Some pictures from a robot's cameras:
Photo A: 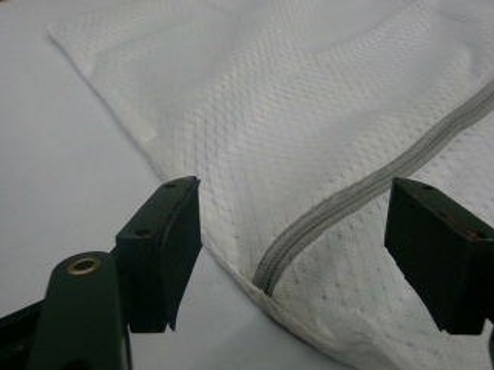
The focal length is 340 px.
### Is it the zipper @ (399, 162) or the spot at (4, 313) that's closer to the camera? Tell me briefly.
The spot at (4, 313), it seems.

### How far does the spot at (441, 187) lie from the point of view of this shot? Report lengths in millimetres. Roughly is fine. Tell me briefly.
About 165 mm from the camera.

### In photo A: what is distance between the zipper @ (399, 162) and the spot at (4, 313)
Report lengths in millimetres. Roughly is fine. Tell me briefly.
Looks like 193 mm.

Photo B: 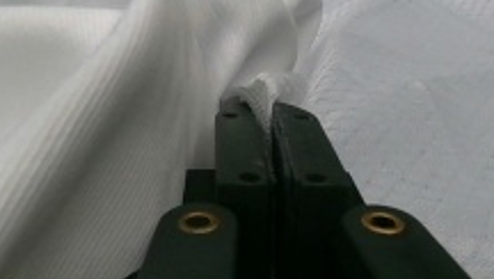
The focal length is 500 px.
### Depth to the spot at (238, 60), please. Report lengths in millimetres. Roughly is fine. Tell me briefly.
153 mm from the camera.

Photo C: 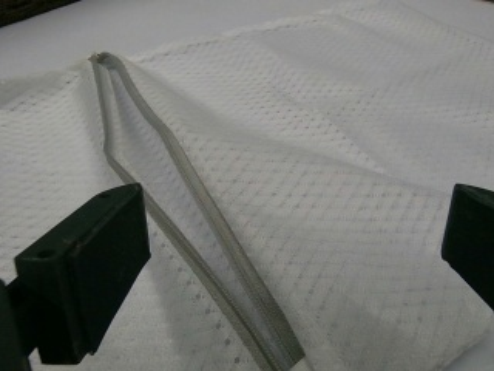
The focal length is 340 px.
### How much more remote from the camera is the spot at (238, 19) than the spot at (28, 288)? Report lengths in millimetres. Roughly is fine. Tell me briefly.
Something like 267 mm.

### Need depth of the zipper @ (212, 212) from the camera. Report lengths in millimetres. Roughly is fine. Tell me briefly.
160 mm or so.

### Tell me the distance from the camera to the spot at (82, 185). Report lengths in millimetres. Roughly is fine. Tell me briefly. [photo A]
About 180 mm from the camera.

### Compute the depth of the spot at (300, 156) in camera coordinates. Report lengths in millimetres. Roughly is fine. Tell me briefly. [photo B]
Close to 88 mm.

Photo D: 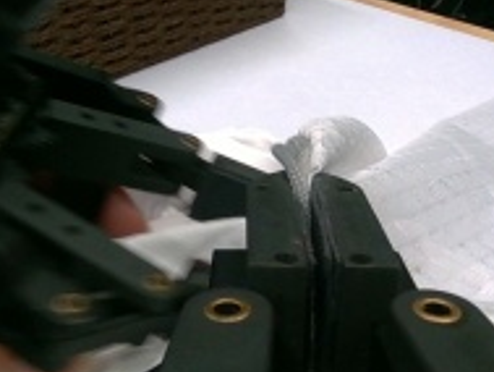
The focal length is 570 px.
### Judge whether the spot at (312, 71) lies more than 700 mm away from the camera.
No.

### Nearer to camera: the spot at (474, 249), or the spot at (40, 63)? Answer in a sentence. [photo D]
The spot at (40, 63) sits closer.

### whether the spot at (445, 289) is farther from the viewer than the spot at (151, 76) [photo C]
No.

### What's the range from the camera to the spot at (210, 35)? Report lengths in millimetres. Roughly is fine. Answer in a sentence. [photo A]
The spot at (210, 35) sits about 277 mm away.

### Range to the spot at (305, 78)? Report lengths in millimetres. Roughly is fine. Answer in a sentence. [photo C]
The camera is 250 mm from the spot at (305, 78).

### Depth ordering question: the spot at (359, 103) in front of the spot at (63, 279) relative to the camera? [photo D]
No.

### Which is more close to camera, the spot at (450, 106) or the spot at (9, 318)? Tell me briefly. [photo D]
Looks like the spot at (9, 318).

